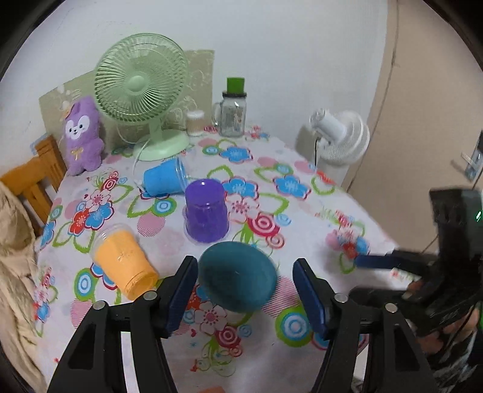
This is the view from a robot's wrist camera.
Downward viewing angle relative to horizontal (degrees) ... 42
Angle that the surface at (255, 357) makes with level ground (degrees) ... 0
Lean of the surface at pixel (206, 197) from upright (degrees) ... 82
